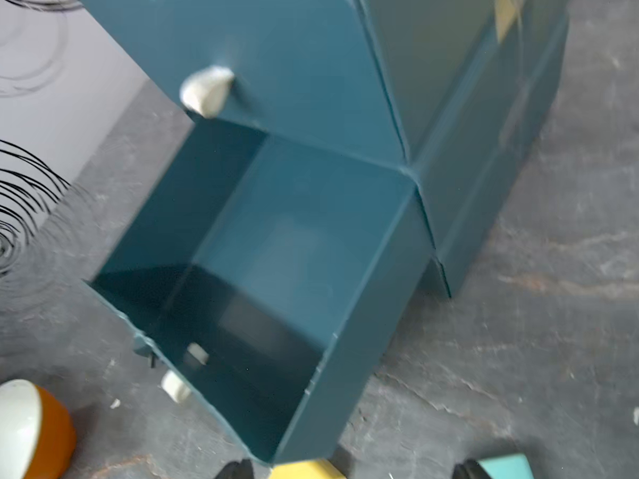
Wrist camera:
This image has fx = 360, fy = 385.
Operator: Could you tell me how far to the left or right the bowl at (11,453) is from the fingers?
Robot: Close to 34.2 cm left.
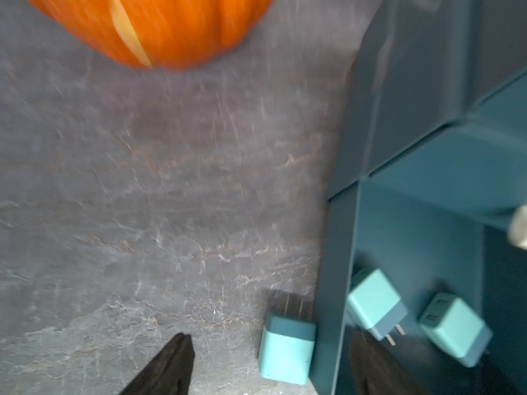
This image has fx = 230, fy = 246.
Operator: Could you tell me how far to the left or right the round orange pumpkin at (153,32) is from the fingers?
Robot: Close to 8.2 cm left.
